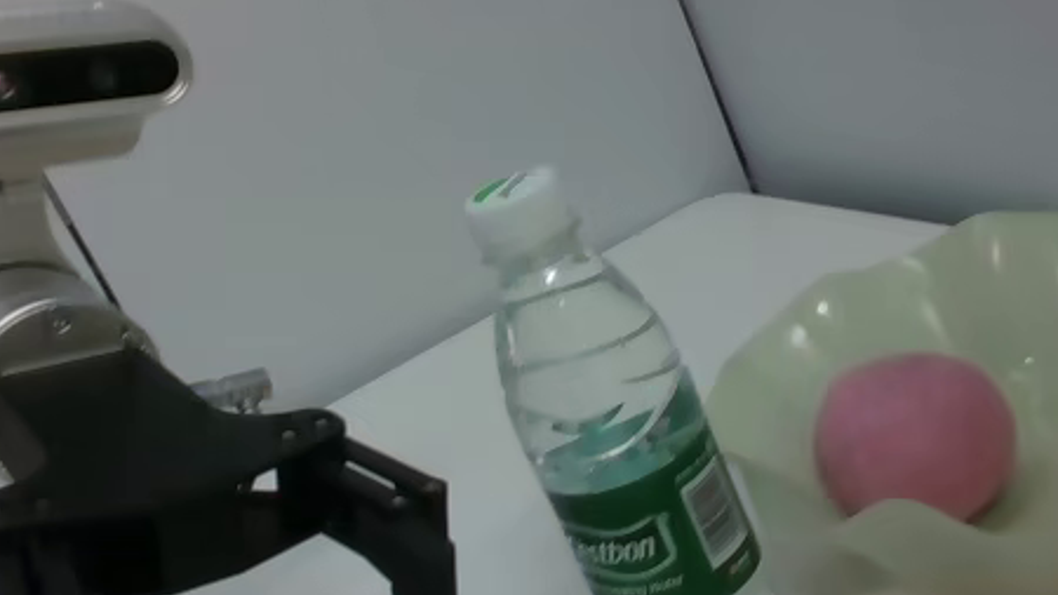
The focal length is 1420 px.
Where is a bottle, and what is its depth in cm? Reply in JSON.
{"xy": [628, 450], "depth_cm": 44.5}
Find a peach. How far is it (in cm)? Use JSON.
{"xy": [911, 438], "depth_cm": 47.0}
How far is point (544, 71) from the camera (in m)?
0.897
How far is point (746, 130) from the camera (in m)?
0.937
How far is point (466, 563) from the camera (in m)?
0.619
